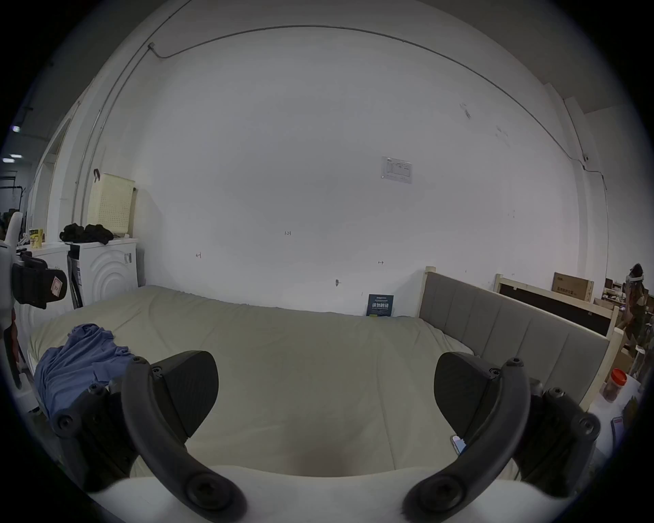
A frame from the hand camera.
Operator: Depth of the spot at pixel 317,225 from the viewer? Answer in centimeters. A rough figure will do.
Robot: 119 cm
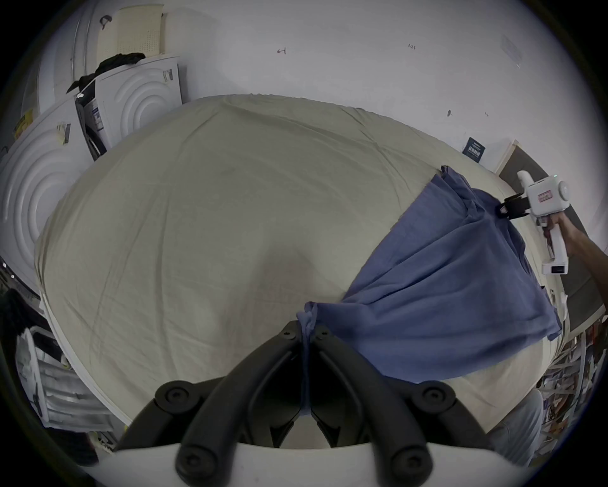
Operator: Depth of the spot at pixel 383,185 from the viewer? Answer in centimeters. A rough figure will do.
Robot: 26 cm
